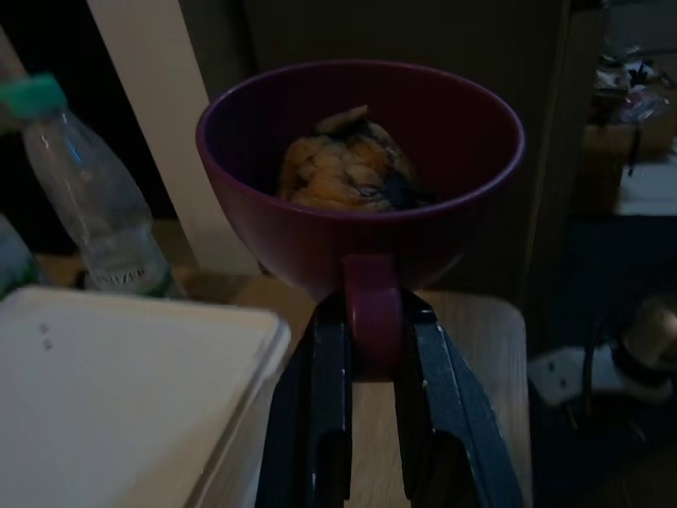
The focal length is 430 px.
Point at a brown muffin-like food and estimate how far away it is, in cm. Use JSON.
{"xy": [349, 166], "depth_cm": 15.2}
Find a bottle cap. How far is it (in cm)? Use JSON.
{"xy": [32, 97], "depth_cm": 26.1}
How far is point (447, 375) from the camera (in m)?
0.07
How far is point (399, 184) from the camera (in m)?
0.15
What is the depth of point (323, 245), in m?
0.10
